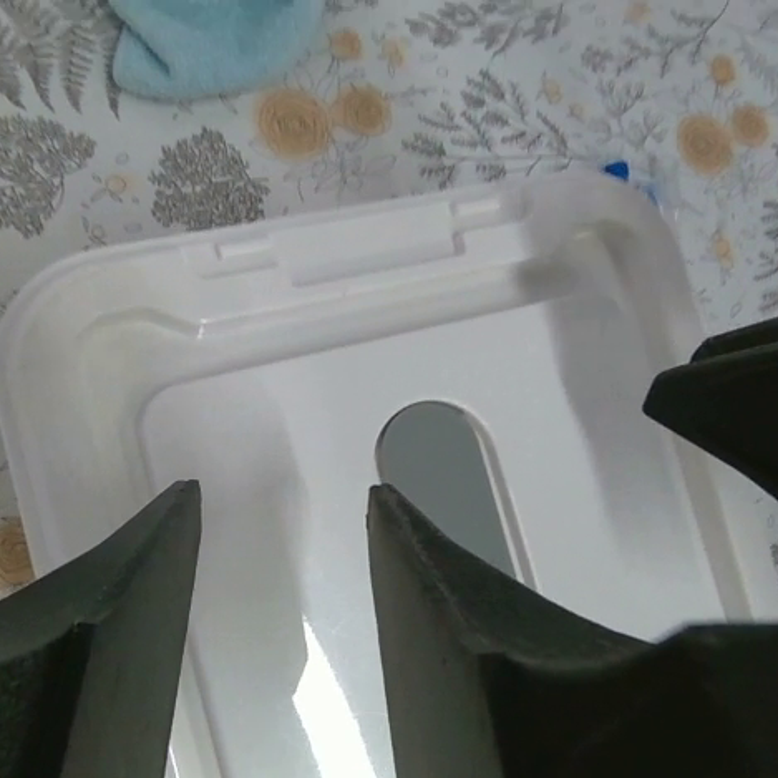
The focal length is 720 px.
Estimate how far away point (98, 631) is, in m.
0.075
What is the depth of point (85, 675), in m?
0.069
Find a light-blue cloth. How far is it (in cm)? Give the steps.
Pixel: (201, 48)
Edge pixels: (116, 50), (306, 50)
Span in pixels = 306 − 116 = 190 px
Actual span ≈ 9.3 cm
Depth = focal length × actual span ÷ span in pixels = 720 × 9.3 ÷ 190 = 35.2 cm
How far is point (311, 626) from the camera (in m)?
0.183
